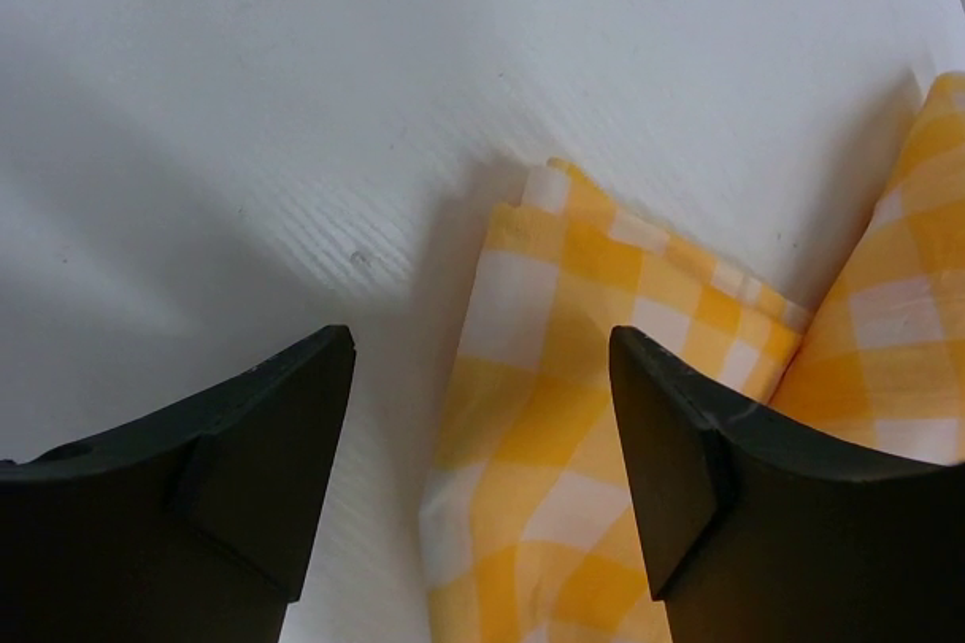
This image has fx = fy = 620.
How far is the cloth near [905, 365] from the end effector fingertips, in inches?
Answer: 6.2
